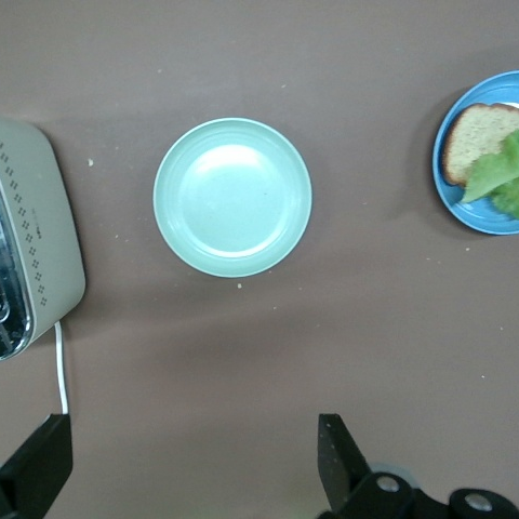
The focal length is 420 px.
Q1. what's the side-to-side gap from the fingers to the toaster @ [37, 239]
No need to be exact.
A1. 0.18 m to the left

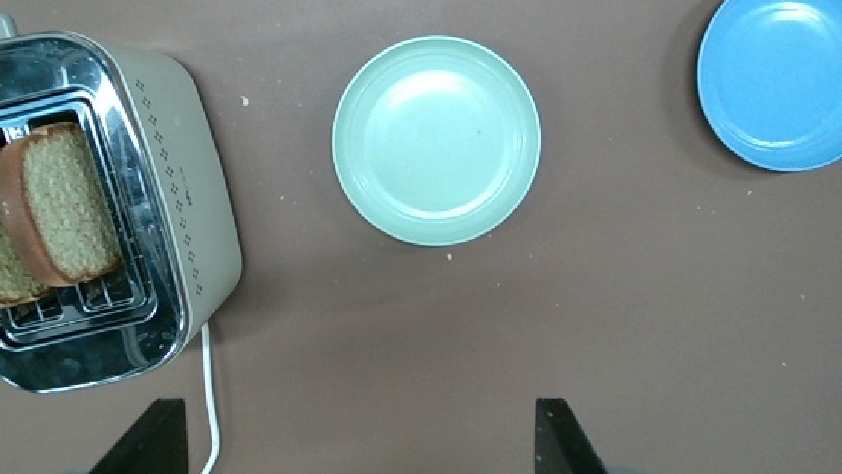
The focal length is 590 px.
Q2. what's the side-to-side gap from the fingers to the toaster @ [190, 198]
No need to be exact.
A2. 0.16 m to the left

